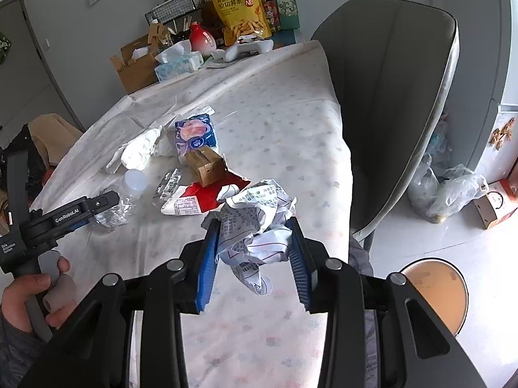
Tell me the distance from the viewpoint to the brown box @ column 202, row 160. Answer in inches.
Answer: approx. 9.5 in
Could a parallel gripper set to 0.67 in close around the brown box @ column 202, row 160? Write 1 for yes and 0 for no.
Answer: 0
